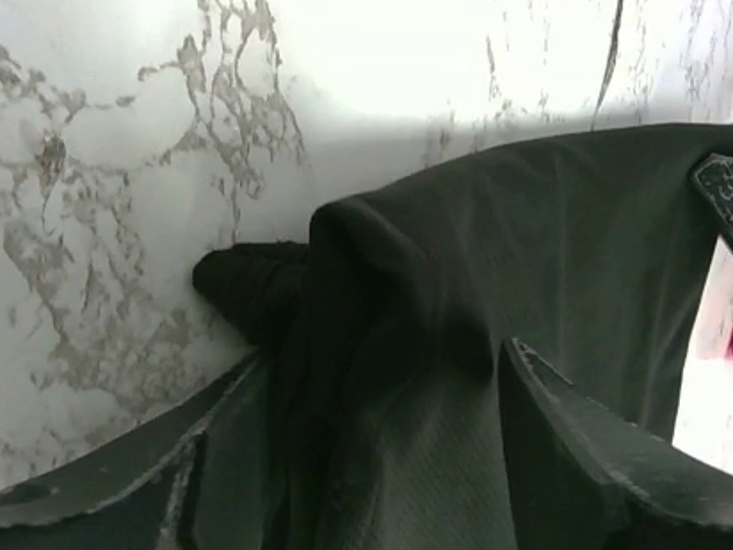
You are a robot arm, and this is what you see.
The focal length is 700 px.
camera-to-spot at pixel <187, 469> distance:
3.3 in.
3D distance between the spot at pixel <125, 390> and the spot at pixel <680, 25>:
9.9 in.
deeper object, the spot at pixel <125, 390> vs the spot at pixel <680, 25>:
The spot at pixel <680, 25>.
distance camera to the spot at pixel <281, 374>:
5.3 in.
Euclidean the spot at pixel <577, 139>–the spot at pixel <281, 374>:
5.0 in.
measured distance the spot at pixel <194, 105> to the spot at pixel <187, 469>:
2.7 in.
